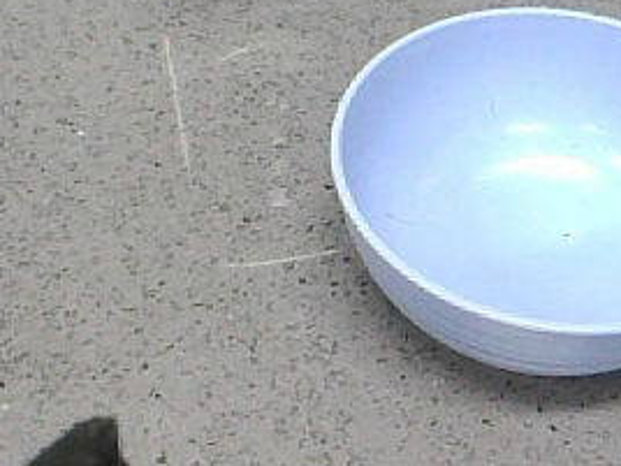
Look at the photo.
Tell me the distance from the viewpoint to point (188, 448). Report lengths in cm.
Looks like 33.0 cm.
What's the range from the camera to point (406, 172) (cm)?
Approximately 37.3 cm.
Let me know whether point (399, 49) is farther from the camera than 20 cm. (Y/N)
Y
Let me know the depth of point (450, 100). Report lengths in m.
Roughly 0.378 m.
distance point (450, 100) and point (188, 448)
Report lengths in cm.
Roughly 14.2 cm in a straight line.
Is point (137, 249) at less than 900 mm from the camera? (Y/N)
Y
